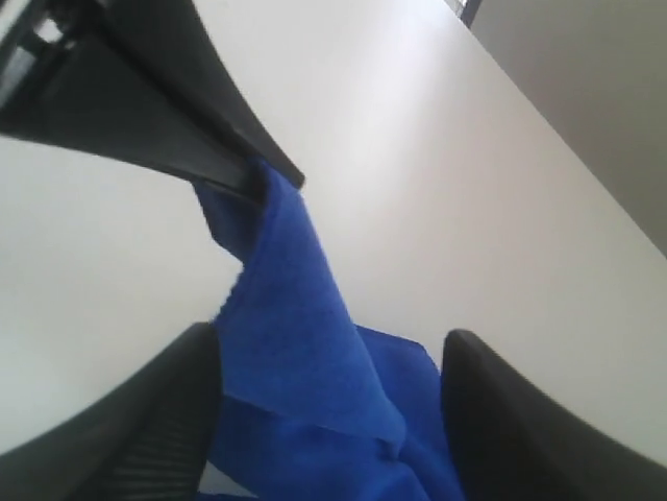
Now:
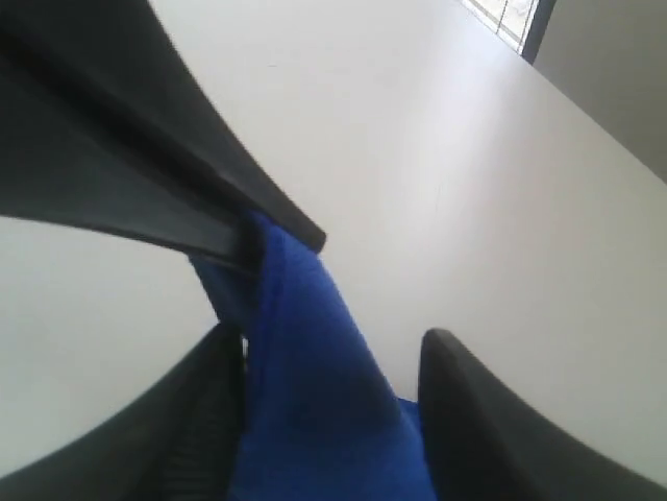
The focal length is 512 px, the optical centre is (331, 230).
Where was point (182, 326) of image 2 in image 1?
[142, 258]
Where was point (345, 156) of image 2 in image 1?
[295, 104]
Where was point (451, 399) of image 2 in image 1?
on the gripper
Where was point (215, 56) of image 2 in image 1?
out of view
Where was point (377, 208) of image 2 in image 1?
[324, 156]
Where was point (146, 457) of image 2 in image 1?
on the gripper
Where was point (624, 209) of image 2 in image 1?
[536, 167]
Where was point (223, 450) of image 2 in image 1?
on the gripper
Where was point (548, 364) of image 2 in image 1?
[463, 296]
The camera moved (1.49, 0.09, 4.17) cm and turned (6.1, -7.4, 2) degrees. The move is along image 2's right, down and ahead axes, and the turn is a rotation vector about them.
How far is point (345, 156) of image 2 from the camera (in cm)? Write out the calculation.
Match in image 1: (295, 104)
Lens distortion: small
Without the rotation = (295, 104) rotated by (-6.1, 7.4, -2) degrees = (358, 161)
Parallax in x = 358 - 345 = 13 px
Pixels from centre = 358 - 331 = 27 px
Depth = (focal length · move right - pixels from centre · move ahead) / parallax = (512 · 1.49 - 27 · 4.17) / 13 = (762.88 - 112.59) / 13 = 650.29 / 13 = 50.0 cm
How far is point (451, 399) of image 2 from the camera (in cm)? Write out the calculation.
Match in image 1: it moves with the camera, so can't triangulate
Estimated depth ≈ 8.8 cm
